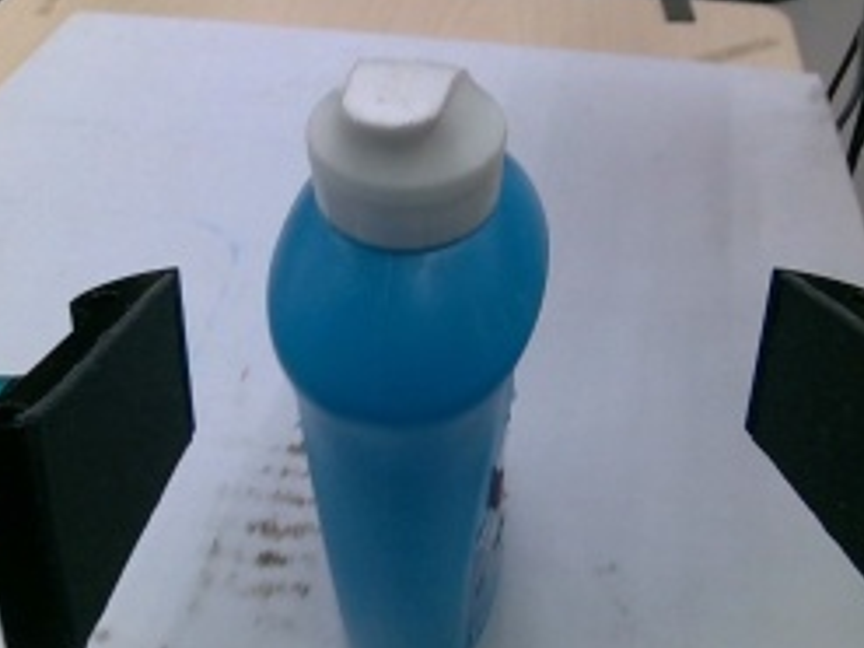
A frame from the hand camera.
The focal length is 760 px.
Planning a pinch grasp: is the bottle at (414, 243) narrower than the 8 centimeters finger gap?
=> yes
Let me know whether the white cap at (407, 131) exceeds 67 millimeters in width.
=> no
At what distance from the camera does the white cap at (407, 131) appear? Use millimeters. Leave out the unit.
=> 109
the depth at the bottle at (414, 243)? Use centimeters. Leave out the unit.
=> 12.1
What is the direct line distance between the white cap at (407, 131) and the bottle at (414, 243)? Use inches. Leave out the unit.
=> 0.8
